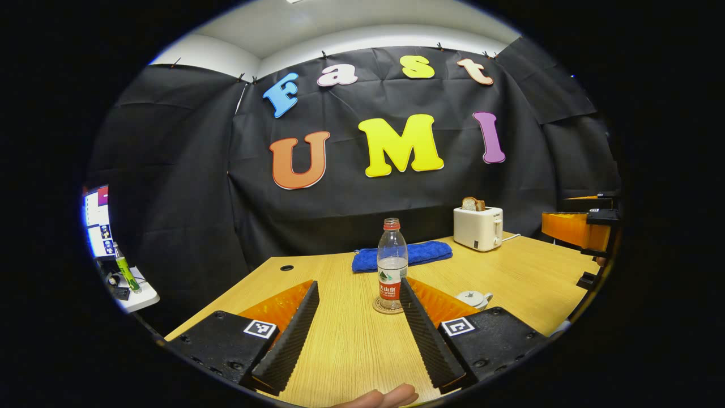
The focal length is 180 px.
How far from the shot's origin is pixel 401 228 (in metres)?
0.715

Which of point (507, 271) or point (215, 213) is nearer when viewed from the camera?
point (507, 271)

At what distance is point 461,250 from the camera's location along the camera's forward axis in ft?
1.834

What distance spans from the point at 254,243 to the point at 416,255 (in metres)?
0.708

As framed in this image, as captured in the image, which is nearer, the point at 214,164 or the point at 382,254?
the point at 382,254

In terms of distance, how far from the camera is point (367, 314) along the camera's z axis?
0.303m

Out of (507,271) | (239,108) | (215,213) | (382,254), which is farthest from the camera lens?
(239,108)

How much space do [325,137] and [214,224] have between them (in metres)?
0.642

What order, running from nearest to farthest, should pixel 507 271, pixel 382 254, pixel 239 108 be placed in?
pixel 382 254 → pixel 507 271 → pixel 239 108

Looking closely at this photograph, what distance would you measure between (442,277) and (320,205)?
52.3 centimetres

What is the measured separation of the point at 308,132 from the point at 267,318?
2.630 ft

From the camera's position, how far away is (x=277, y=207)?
2.305ft

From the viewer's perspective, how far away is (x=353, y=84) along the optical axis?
0.688 m

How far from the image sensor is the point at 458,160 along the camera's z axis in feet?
2.194

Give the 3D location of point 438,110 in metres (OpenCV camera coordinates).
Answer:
(0.353, -0.502, 0.663)

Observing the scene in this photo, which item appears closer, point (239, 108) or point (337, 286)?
point (337, 286)

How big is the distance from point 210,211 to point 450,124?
3.707 feet

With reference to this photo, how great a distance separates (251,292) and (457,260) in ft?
2.065

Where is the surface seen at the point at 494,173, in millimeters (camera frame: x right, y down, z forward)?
(616, -170, 655)

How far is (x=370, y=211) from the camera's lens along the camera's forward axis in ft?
2.297

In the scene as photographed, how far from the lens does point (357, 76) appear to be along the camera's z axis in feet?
2.252

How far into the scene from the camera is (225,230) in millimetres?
610

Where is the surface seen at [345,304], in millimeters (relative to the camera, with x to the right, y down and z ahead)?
(-37, 252, 349)
